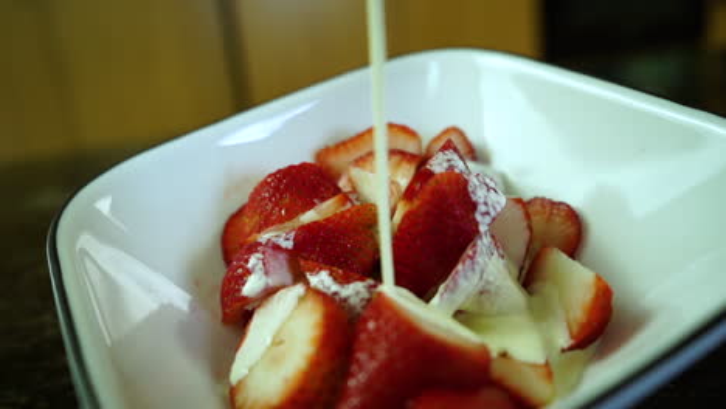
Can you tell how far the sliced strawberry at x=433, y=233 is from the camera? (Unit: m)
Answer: 0.317 m.
